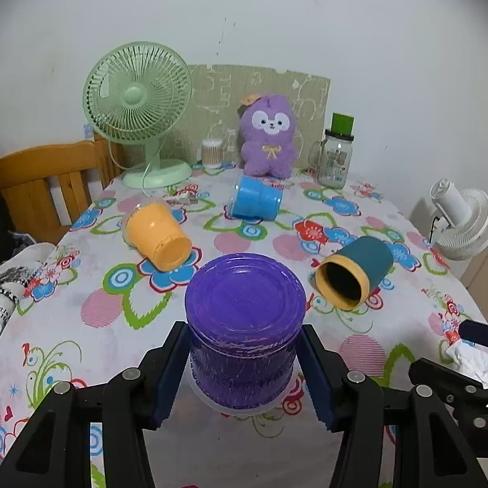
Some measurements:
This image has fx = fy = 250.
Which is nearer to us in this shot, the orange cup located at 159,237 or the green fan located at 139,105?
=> The orange cup, I think.
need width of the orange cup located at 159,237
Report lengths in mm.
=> I'd estimate 63 millimetres.
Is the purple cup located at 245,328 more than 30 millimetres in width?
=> Yes.
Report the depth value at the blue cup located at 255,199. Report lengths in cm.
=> I'd estimate 37.4 centimetres.
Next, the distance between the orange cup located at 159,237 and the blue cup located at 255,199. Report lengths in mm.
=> It comes to 169 millimetres.
